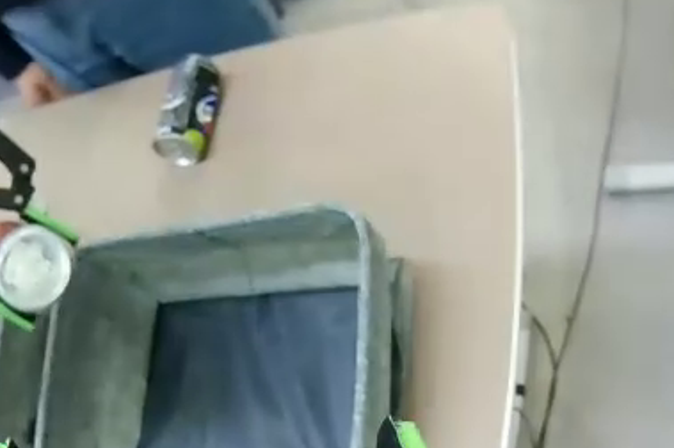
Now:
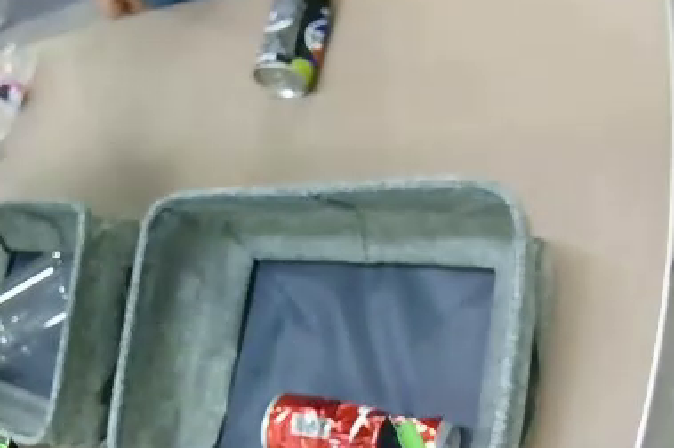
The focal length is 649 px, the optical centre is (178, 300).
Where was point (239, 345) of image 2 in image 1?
[149, 378]
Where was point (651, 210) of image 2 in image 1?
[499, 222]
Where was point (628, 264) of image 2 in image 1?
[481, 269]
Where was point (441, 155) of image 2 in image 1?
[315, 200]
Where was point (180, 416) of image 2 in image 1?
[99, 445]
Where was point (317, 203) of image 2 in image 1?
[204, 243]
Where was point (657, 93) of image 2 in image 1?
[501, 124]
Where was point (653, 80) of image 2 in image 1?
[498, 114]
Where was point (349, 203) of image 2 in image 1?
[231, 241]
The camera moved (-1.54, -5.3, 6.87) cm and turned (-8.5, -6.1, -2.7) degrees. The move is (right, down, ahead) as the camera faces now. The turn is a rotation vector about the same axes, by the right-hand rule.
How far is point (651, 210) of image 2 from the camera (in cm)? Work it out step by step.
Match in image 1: (499, 222)
Lens distortion: too large to triangulate
Depth by eye ≈ 34.8 cm
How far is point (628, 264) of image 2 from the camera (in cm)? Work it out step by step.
Match in image 1: (481, 269)
Lens distortion: too large to triangulate
Depth by eye ≈ 35.2 cm
